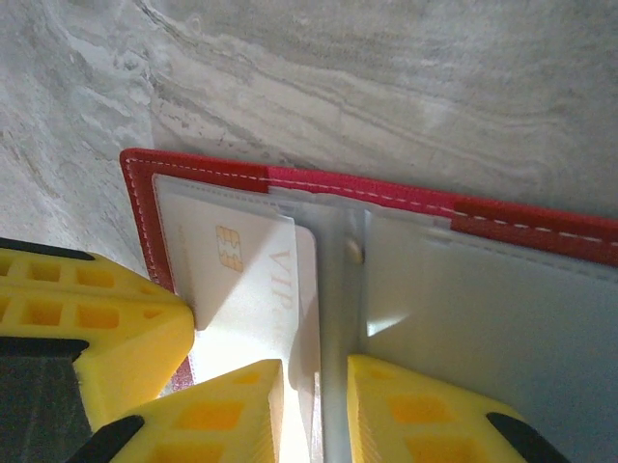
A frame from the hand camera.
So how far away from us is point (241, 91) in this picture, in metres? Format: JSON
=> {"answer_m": 0.089}
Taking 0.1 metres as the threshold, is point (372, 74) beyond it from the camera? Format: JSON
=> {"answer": false}
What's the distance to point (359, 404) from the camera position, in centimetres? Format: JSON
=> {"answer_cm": 6.9}
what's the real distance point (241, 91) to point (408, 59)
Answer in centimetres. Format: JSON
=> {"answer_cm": 4.1}
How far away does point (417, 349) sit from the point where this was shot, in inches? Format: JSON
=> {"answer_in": 3.1}
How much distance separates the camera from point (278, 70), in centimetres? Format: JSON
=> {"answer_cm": 8.1}
